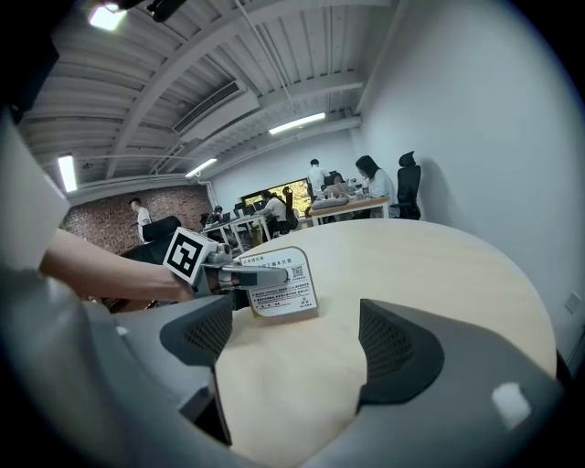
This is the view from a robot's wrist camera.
card stand position in the image = [288, 285]
